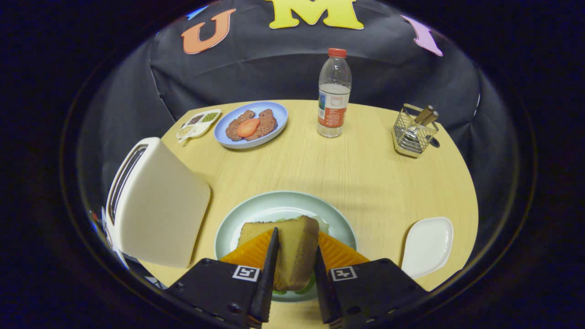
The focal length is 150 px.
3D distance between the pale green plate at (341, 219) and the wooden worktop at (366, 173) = 0.131 m
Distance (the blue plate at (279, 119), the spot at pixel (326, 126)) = 0.140 m
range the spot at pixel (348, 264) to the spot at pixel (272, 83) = 0.680 m
